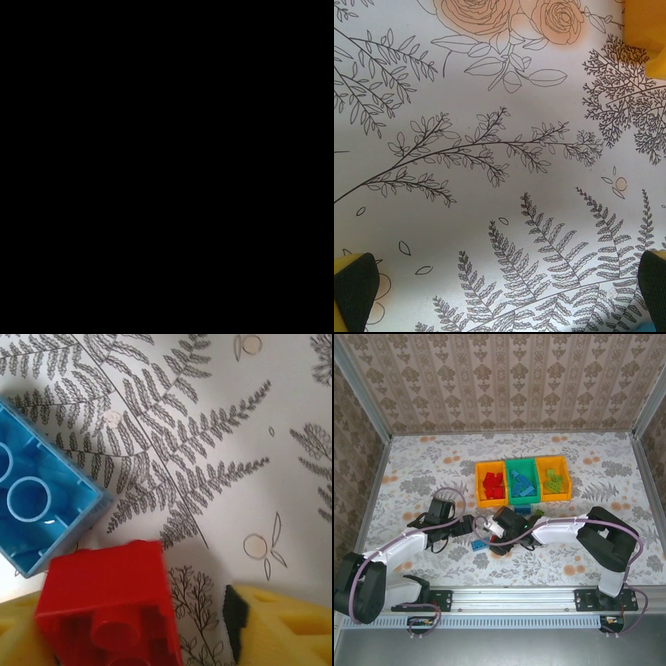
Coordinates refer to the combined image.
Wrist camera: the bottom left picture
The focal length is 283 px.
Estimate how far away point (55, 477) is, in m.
0.096
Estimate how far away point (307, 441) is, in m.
0.098
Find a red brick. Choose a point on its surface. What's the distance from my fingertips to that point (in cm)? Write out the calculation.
Where the fingertips would meet: pixel (146, 600), depth ~ 9.3 cm
Red brick: pixel (105, 596), depth ~ 6.5 cm
Forward = object depth - fingertip depth = 6.5 - 9.3 = -2.8 cm
Right of the fingertips ~ -1.0 cm
Down from the fingertips ~ -1.1 cm
Straight-line distance = sqrt(forward**2 + right**2 + down**2) = sqrt((-2.8)**2 + (-1.0)**2 + (-1.1)**2) = 3.2 cm
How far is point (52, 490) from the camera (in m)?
0.083
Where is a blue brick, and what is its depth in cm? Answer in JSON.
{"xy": [0, 464], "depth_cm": 8.8}
